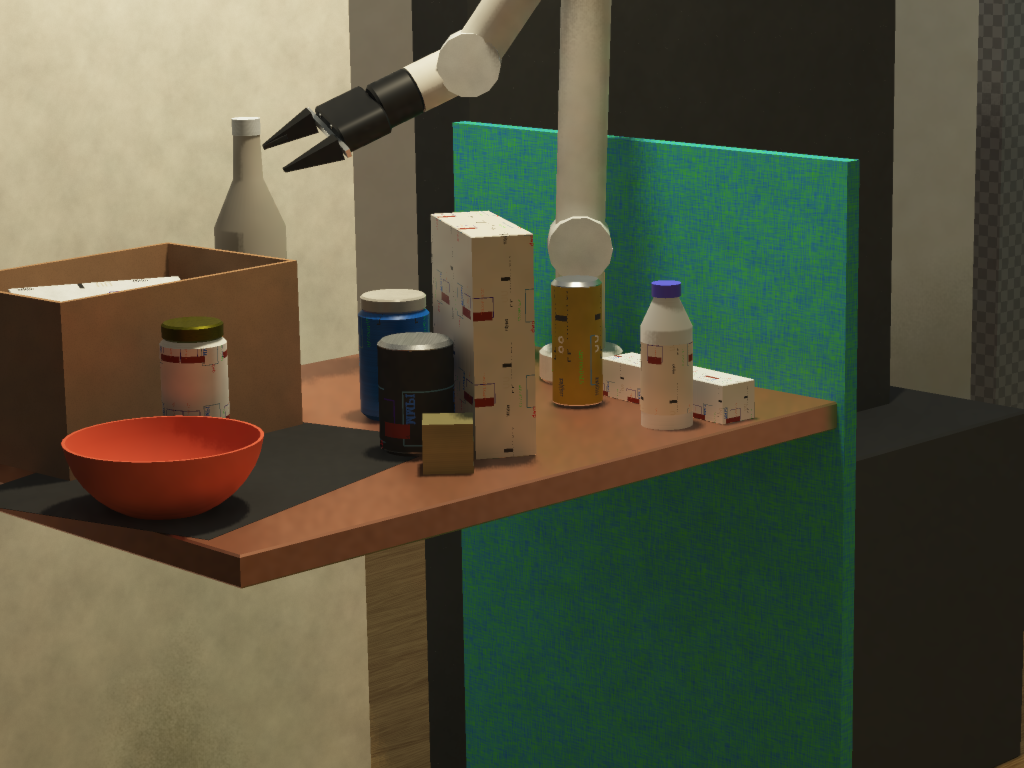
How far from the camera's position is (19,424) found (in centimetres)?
242.0

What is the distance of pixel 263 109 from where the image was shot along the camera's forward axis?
3.084 metres

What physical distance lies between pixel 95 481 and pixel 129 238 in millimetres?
814

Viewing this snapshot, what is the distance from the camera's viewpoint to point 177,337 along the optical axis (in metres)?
2.357

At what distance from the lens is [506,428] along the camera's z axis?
2437 mm

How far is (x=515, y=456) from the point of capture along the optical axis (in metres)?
2.446

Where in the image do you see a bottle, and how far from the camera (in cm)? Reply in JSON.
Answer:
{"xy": [666, 360], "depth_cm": 253.2}

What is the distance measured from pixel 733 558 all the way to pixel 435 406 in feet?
1.674

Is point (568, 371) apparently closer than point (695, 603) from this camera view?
Yes

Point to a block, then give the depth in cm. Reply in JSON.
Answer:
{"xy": [447, 443], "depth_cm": 237.9}

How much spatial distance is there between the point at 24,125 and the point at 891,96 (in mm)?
1554

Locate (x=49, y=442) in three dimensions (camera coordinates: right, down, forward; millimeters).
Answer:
(-437, 55, 2393)

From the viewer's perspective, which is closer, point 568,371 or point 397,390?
point 397,390

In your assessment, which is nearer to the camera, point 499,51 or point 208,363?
point 208,363

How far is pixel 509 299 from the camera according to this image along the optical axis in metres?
2.412

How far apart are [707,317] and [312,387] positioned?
43.9 centimetres

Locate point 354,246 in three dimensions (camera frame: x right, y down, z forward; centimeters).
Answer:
(-20.0, -17.5, 321.7)

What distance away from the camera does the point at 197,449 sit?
2342mm

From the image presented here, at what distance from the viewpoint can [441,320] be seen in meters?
2.531
